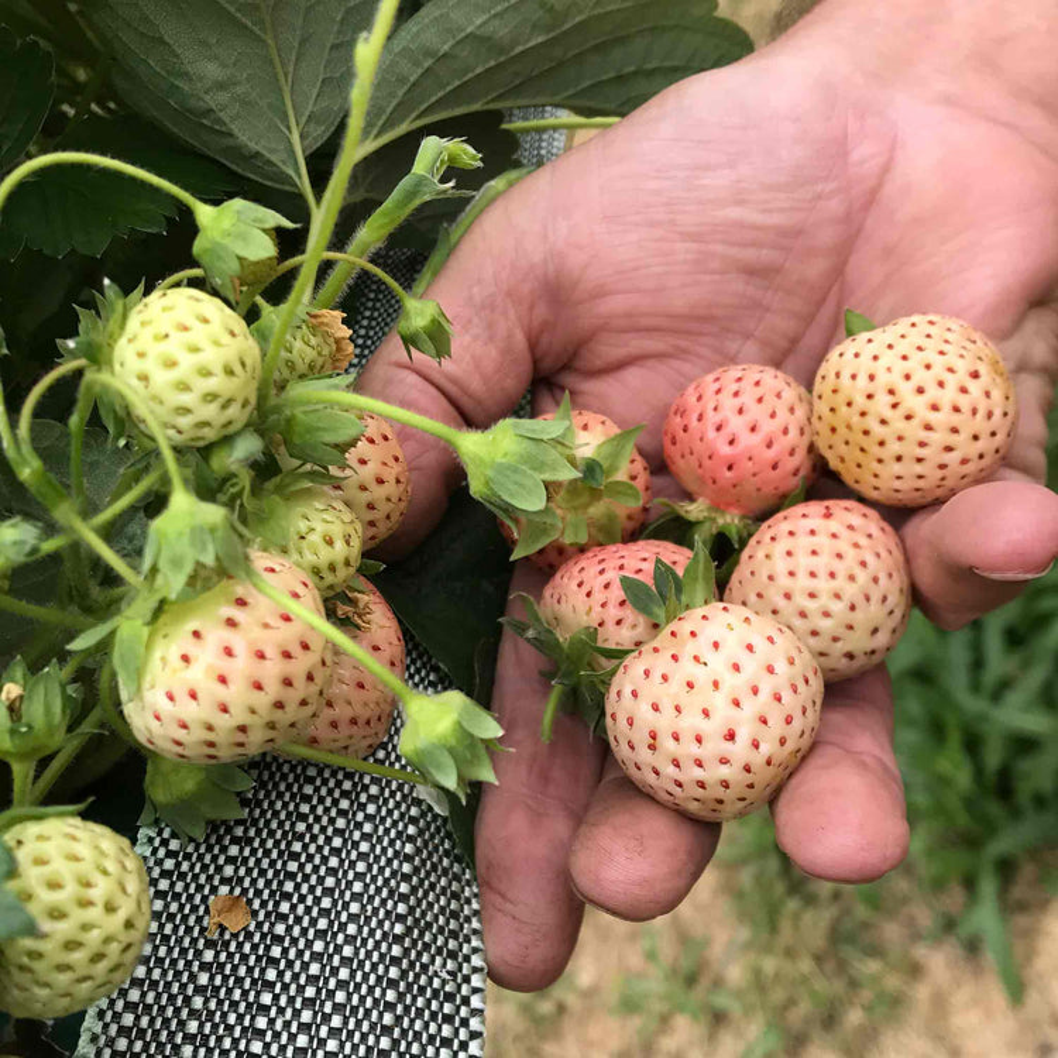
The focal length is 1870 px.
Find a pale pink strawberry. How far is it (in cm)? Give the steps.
Location: (715, 710)
Edge pixels: (636, 783), (794, 636)
Span in pixels = sqrt((794 - 636)**2 + (783 - 636)**2) = 216 px
Physical span ~ 3.5 cm
Distance from the camera = focal length * physical span / span in pixels = 1870 * 3.5 / 216 = 30.3 cm
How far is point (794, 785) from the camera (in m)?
0.317
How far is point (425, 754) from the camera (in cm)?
24.7
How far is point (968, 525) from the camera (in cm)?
32.2
